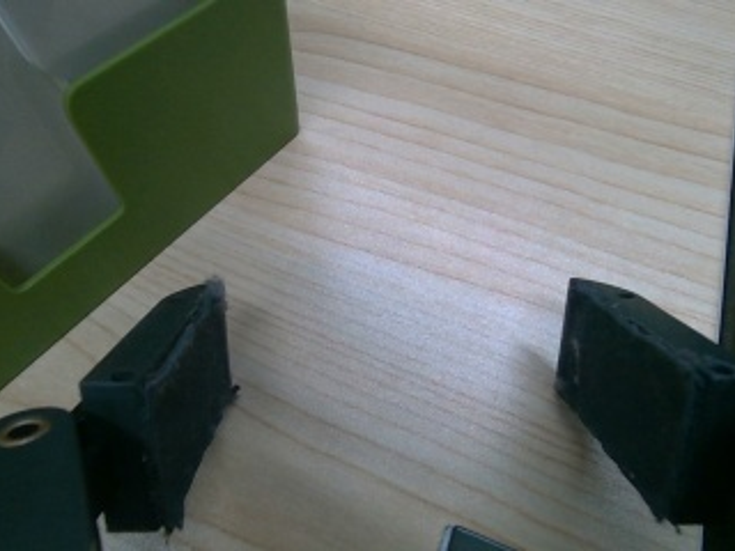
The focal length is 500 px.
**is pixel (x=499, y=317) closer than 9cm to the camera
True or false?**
False.

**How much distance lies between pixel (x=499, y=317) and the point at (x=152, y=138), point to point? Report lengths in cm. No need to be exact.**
12cm.

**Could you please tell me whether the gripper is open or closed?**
The gripper is open.

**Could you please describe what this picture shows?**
A robot gripper's two black fingers are seen above a light wood-grain surface, with part of a green box-like object with a cut-out side at the upper left and the edge of a small dark object at the bottom.

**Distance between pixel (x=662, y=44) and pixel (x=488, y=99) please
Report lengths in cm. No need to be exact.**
8cm.

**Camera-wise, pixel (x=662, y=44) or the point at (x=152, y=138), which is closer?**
The point at (x=152, y=138).

